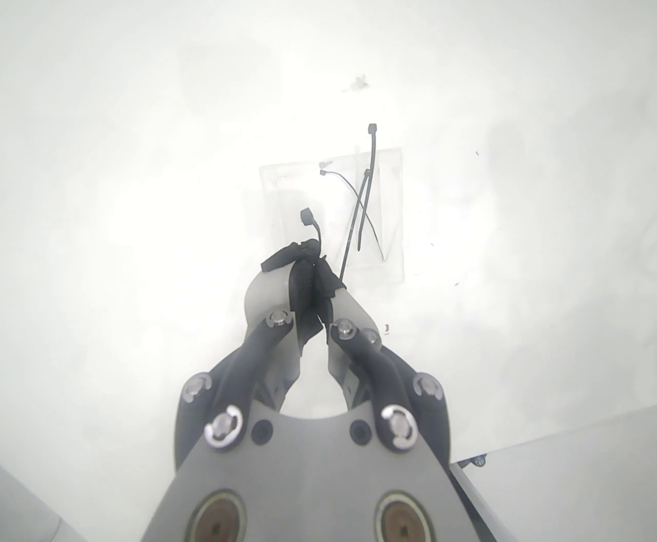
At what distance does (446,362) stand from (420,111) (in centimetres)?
23.5

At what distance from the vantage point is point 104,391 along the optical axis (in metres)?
0.247

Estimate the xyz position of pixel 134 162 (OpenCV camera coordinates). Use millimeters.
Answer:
(-147, -86, 186)

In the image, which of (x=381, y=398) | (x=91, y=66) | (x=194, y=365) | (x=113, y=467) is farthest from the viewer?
(x=113, y=467)

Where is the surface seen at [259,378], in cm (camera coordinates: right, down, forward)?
(-1.8, 3.5, 7.4)

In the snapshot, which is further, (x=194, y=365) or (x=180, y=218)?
(x=194, y=365)

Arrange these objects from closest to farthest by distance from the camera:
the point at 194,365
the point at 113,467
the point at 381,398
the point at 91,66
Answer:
the point at 381,398 → the point at 91,66 → the point at 194,365 → the point at 113,467

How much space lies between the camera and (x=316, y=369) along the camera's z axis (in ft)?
0.787

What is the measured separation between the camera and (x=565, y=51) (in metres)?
0.167

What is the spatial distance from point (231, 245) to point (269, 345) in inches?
5.61

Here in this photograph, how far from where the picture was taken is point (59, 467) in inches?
10.98

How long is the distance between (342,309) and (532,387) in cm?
28.7

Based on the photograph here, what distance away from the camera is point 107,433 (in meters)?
0.263

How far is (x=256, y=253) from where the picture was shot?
206mm

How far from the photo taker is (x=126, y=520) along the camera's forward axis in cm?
30.9

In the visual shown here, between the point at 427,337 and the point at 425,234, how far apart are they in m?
0.105

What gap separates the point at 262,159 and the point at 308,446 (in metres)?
0.190

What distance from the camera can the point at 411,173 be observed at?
189 mm

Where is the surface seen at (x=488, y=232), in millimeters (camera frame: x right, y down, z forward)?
(153, -32, 203)

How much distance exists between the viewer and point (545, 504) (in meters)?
0.314

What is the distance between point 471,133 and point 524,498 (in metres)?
0.460

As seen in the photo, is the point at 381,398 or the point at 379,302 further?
the point at 379,302

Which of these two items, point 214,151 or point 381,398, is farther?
point 214,151
